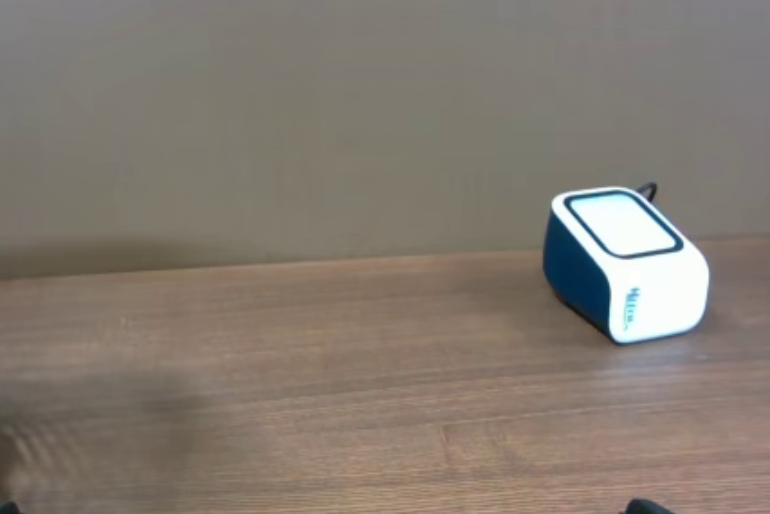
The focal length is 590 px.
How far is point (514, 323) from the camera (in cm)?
49.3
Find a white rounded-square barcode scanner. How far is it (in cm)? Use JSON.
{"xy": [626, 269], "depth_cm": 43.7}
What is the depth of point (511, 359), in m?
0.44
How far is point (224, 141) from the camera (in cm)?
56.4
